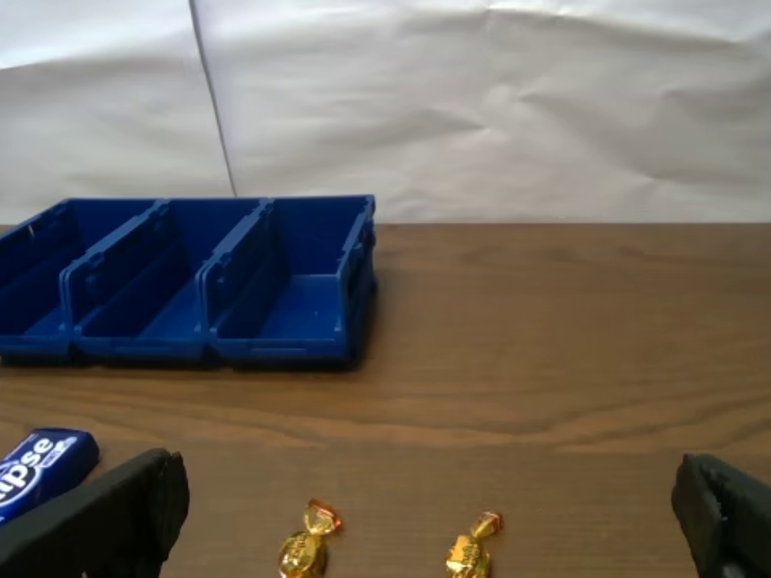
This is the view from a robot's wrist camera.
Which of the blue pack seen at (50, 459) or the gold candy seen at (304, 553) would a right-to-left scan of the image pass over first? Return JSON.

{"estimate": "the gold candy"}

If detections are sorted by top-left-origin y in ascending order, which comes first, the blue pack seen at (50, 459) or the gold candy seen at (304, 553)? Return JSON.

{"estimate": "the blue pack"}

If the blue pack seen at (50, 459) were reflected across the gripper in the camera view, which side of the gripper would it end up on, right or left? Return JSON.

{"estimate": "right"}

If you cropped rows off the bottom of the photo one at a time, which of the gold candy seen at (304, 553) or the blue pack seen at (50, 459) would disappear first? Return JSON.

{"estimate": "the gold candy"}

